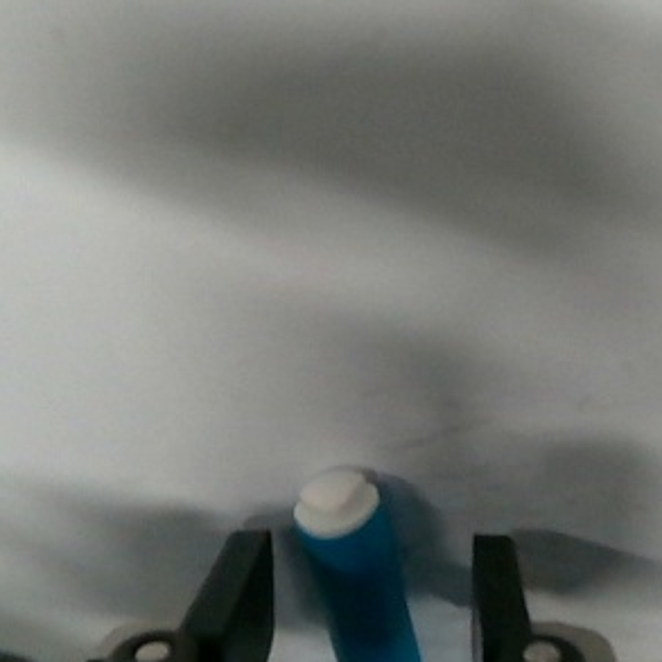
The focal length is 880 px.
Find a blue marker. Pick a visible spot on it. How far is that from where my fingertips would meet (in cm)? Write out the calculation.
Where the fingertips would meet: pixel (377, 588), depth ≈ 16.4 cm
Blue marker: pixel (373, 638), depth ≈ 15.5 cm
Forward = object depth − fingertip depth = 15.5 − 16.4 = -0.9 cm
Right of the fingertips ≈ 0.0 cm
Down from the fingertips ≈ 0.6 cm
Straight-line distance = √(forward² + right² + down²) = √((-0.9)² + 0.0² + 0.6²) = 1.1 cm
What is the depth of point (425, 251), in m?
0.147
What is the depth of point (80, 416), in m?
0.158
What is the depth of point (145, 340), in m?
0.153
